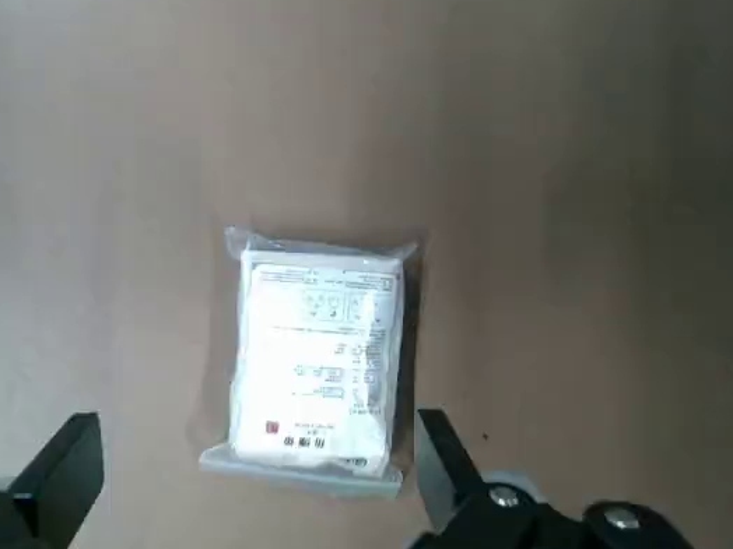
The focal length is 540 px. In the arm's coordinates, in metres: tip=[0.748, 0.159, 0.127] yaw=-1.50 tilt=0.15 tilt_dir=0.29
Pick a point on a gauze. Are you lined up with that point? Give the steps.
Gauze: pixel (318, 358)
Spot straight below the gripper: (283, 348)
Error right in the picture: about 0.016 m
Error up in the picture: about -0.004 m
Picture right, in the arm's axes = (cos(yaw), sin(yaw)) = (cos(-1.50), sin(-1.50)) = (0.071, -0.997)
Picture up, in the arm's axes = (-sin(yaw), cos(yaw)) = (0.997, 0.071)
Move = error right * picture right + error up * picture up = 0.016 * (0.071, -0.997) + (-0.004) * (0.997, 0.071) = (-0.003, -0.016) m
Goal = tip + move = (0.748, 0.159) + (-0.003, -0.016) = (0.745, 0.143) m
Distance to move = sqrt((-0.003)^2 + (-0.016)^2) = 0.016 m
Lined up (within 0.02 m)? 0.016 < 0.02, so yes
